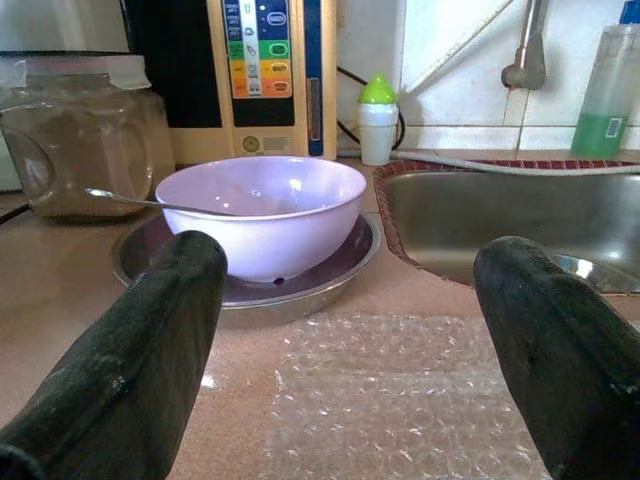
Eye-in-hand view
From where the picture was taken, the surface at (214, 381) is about 21 centimeters away.
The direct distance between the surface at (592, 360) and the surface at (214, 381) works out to 18 centimeters.
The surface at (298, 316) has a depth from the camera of 25 centimeters.
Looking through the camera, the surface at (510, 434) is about 18 centimeters away.
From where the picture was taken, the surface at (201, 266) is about 9 centimeters away.
